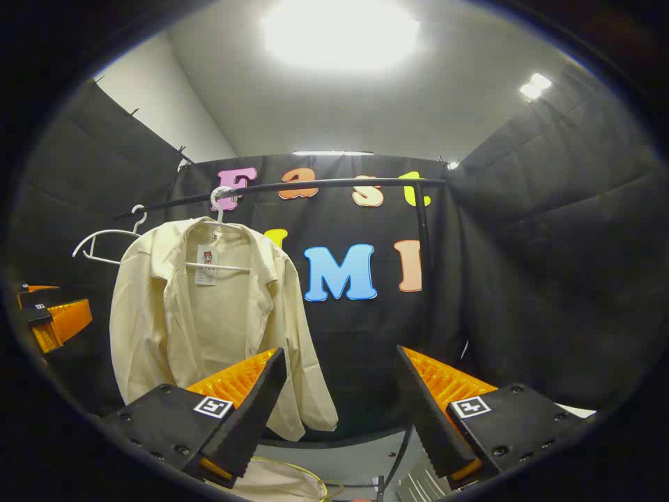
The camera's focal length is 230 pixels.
Depth order question: does pixel column 173, row 197 come after pixel column 210, row 353 going away from the camera?
[a] No
[b] Yes
b
Need depth of pixel column 403, row 203 from the camera.
[a] 1.168 m
[b] 1.647 m
a
Looking at this photo, what's the depth of pixel column 185, row 298?
[a] 0.326 m
[b] 0.175 m
a
Now determine: pixel column 356, row 201 or pixel column 156, row 266, which is farther from the camera?
[a] pixel column 156, row 266
[b] pixel column 356, row 201
b
Looking at this photo, what's the depth of pixel column 525, row 207?
[a] 0.578 m
[b] 0.256 m
[c] 0.385 m
a
